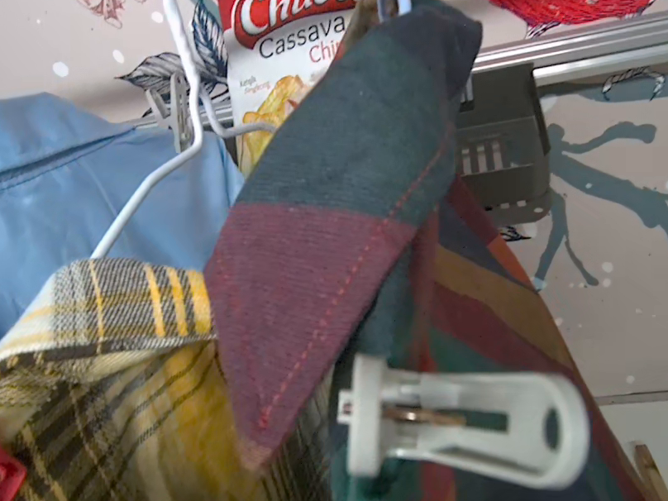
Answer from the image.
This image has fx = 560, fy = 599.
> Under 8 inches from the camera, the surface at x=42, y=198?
No
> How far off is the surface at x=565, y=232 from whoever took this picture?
Approx. 25.3 inches
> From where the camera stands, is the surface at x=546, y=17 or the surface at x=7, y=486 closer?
The surface at x=7, y=486
